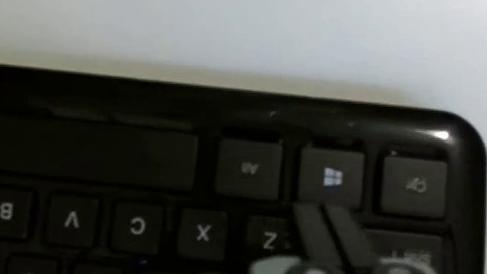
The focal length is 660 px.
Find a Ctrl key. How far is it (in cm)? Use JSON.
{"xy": [413, 185], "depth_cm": 18.8}
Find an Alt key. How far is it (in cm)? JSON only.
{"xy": [248, 168], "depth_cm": 19.0}
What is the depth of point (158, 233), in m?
0.188
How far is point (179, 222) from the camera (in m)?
0.188
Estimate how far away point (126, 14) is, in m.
0.211
